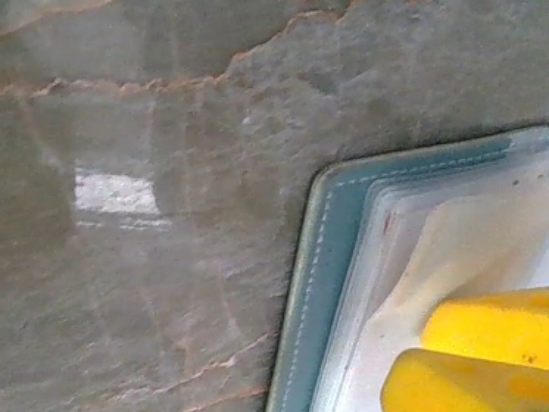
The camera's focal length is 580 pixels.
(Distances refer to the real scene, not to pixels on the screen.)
distance the spot at x=196, y=275 and the spot at x=133, y=168

approximately 0.032 m

Estimate the real-world distance between the spot at x=139, y=162 and the spot at x=546, y=299.

approximately 0.117 m

Can you tell me which is farther away, the spot at x=196, y=275 or the spot at x=133, y=168?

the spot at x=196, y=275

